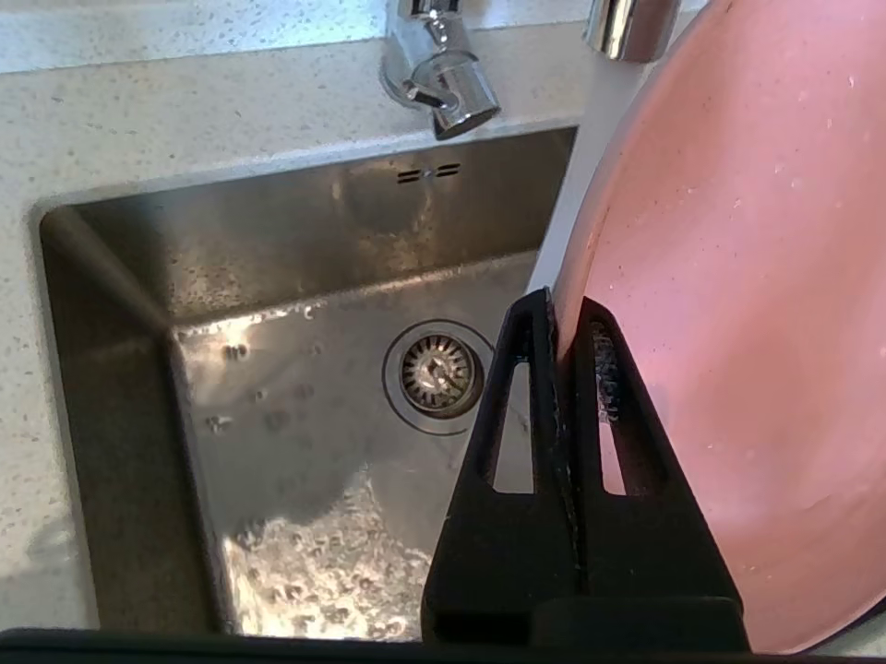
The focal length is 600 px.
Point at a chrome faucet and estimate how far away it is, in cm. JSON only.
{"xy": [432, 70], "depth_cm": 37.0}
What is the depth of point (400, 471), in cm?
56.7
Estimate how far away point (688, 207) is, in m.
0.148
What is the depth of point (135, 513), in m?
0.380
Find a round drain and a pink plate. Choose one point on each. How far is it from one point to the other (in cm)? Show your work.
Round drain: pixel (440, 353), depth ≈ 61.7 cm
Pink plate: pixel (834, 208), depth ≈ 17.5 cm
Offset in the image plane ≈ 16.3 cm
Depth offset = 61.7 - 17.5 = 44.2 cm
Straight-line distance = √(offset in the image plane² + depth offset²) = √(16.3² + 44.2²) = 47.1 cm
